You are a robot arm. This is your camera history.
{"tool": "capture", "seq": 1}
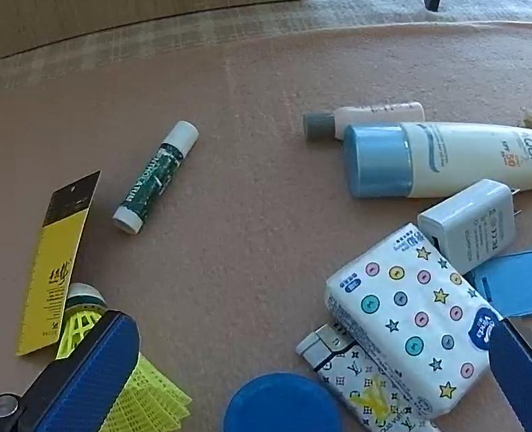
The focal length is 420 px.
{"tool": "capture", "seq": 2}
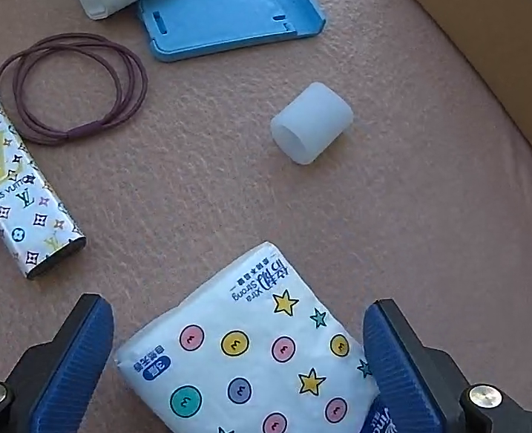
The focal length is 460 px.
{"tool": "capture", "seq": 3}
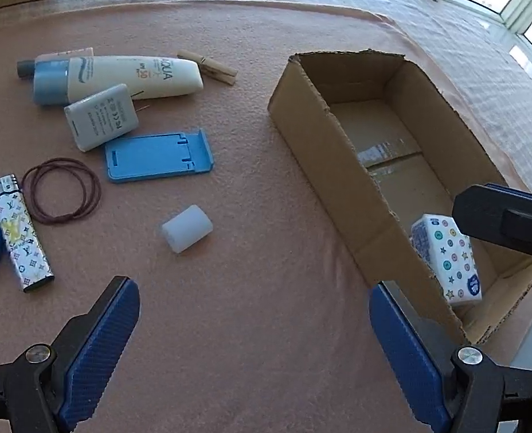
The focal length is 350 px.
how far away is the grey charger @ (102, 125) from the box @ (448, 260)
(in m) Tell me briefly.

About 0.278m.

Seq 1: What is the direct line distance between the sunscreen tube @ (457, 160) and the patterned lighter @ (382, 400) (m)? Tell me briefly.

0.128m or so.

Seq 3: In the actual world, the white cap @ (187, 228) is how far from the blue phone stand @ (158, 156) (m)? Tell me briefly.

Close to 0.065m.

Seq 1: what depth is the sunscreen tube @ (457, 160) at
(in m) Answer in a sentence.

Its depth is about 0.208m.

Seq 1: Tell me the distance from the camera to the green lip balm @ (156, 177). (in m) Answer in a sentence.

The green lip balm @ (156, 177) sits about 0.223m away.

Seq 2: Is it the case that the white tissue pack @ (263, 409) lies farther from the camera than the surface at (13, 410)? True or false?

true

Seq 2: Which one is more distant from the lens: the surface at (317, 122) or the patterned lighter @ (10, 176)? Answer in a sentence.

I'd go with the surface at (317, 122).

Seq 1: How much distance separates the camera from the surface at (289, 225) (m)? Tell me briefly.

Maybe 0.223m.

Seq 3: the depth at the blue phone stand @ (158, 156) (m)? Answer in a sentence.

It's about 0.250m away.

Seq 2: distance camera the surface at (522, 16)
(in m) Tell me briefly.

Depth: 0.172m.

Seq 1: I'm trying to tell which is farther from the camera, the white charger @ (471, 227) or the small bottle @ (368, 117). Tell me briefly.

Looks like the small bottle.

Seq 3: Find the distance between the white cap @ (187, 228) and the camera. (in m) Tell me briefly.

Maybe 0.224m.

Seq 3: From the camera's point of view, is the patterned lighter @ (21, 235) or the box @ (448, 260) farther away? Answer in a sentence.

The box is more distant.

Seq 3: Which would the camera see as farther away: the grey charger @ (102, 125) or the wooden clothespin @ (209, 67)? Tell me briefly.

The wooden clothespin, I'd say.

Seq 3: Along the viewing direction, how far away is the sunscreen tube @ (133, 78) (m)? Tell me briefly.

0.251m or so.

